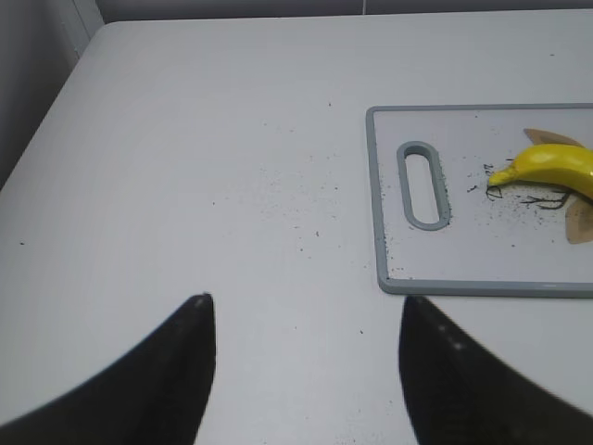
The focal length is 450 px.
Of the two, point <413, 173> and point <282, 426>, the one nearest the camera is point <282, 426>.
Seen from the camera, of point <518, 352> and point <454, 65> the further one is point <454, 65>.
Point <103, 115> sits 0.528 meters from the camera.
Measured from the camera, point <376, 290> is 0.369 meters away.
